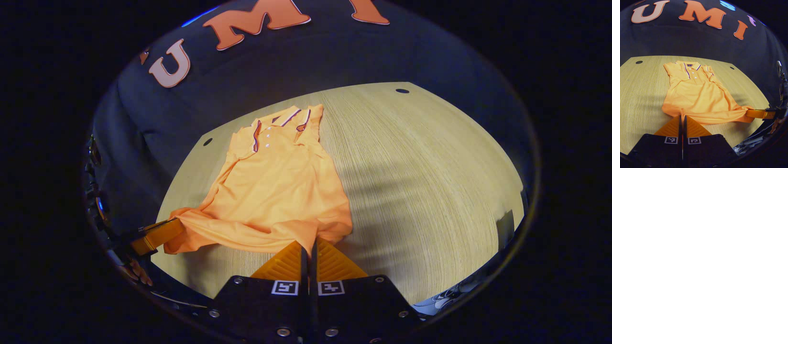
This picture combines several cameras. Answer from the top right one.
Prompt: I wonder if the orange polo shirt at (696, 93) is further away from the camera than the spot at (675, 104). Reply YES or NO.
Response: YES

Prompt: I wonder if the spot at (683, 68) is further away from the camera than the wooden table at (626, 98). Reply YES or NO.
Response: YES

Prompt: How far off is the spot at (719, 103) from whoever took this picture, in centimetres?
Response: It's 30.0 centimetres away.

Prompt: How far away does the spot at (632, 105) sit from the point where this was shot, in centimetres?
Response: Roughly 15.8 centimetres from the viewpoint.

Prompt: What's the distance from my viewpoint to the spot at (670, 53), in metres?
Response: The depth is 0.553 metres.

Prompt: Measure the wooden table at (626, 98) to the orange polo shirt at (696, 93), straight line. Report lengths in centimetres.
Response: Estimated: 29.3 centimetres.

